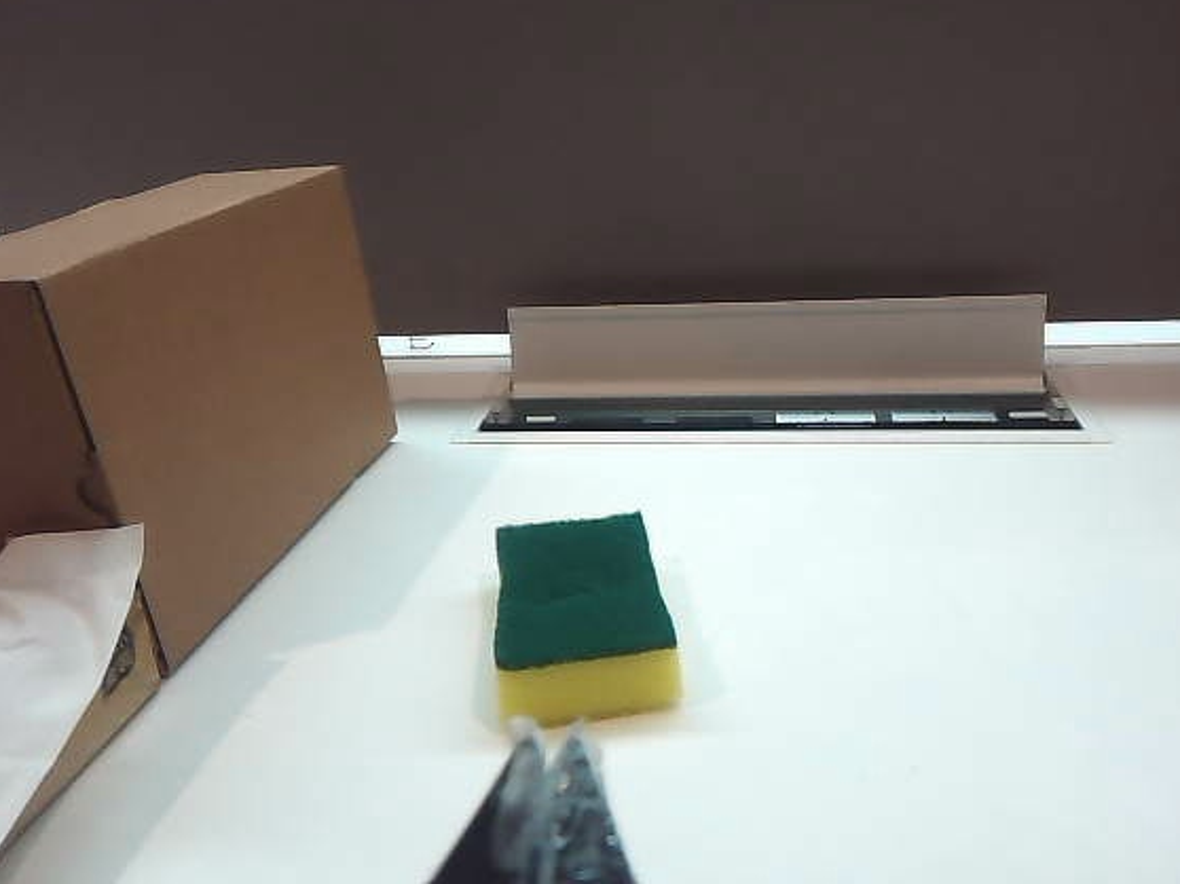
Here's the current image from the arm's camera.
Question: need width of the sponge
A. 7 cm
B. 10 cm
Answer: A.

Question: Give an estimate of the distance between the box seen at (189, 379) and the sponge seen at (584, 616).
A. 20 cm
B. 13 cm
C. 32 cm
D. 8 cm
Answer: A.

